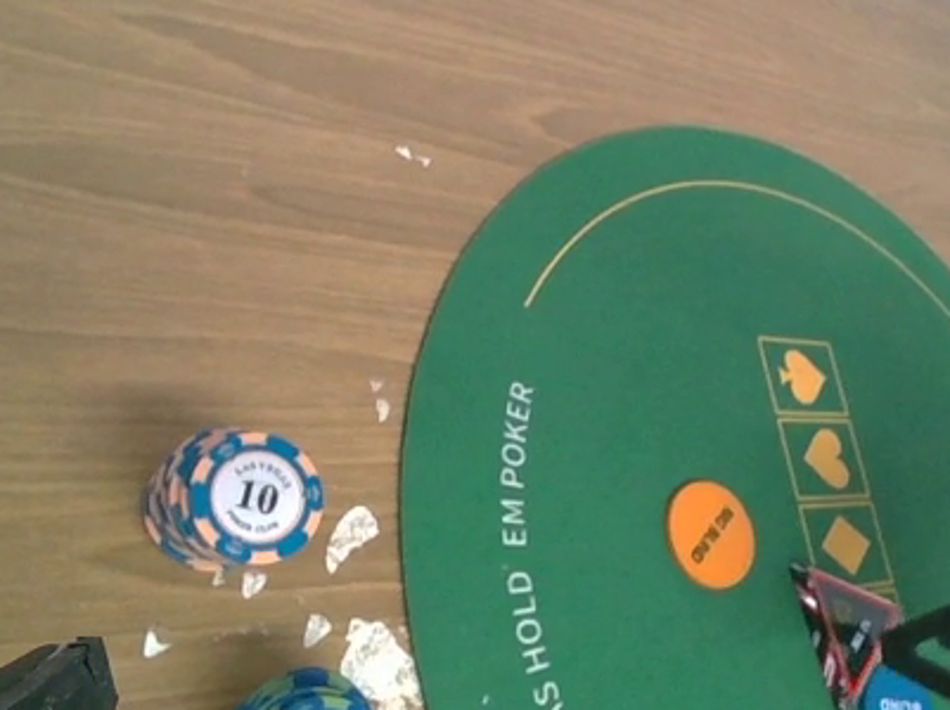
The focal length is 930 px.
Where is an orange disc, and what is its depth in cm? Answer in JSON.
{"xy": [711, 536], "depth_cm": 42.1}
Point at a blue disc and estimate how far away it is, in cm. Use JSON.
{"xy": [896, 706], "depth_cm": 43.9}
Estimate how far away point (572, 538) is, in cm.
38.4
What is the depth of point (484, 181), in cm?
43.3
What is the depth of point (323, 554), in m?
0.33
